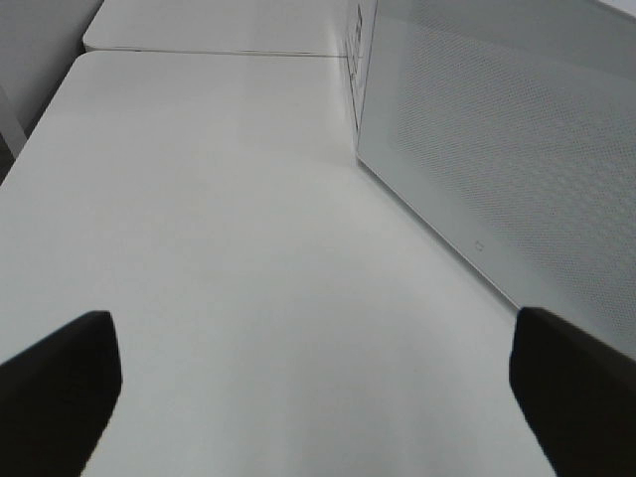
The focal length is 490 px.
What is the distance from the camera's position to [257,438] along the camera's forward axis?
332mm

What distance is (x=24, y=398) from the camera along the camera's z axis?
84 millimetres

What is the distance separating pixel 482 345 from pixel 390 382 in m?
0.082

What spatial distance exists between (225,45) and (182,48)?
2.31 inches

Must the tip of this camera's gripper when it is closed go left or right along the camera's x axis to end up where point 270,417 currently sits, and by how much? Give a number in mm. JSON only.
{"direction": "left", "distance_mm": 31}

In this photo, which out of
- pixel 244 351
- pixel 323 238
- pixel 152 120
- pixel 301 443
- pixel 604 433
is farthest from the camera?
pixel 152 120

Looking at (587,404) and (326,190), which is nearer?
(587,404)

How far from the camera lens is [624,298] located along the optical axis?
0.309 metres

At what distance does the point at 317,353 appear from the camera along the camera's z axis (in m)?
0.377

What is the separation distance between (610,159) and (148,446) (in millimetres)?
339

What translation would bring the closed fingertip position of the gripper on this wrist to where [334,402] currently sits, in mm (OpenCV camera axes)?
(13, 101, 230)

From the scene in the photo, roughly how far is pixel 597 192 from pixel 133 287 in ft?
1.155

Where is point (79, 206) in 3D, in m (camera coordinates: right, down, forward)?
(-0.229, -0.010, 0.479)

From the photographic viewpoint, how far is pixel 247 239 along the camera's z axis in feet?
1.489

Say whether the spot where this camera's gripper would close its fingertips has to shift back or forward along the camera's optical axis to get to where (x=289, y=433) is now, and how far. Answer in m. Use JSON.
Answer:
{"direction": "forward", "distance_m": 0.214}

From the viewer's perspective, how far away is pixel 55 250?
0.441m

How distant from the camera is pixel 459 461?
0.327 meters

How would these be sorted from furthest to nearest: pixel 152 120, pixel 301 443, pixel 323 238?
1. pixel 152 120
2. pixel 323 238
3. pixel 301 443

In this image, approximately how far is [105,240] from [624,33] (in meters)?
0.418

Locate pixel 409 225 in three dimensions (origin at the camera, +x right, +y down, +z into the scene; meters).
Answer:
(0.090, 0.008, 0.471)

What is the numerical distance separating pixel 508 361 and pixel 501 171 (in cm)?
14.6

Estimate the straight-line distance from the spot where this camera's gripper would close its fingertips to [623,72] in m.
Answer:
0.243

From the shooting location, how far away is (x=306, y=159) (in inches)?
20.96

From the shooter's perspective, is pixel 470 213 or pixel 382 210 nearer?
pixel 470 213

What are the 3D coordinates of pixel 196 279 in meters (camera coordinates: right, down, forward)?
(-0.103, 0.054, 0.422)

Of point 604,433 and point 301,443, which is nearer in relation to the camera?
point 604,433

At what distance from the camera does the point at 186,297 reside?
40.9 cm
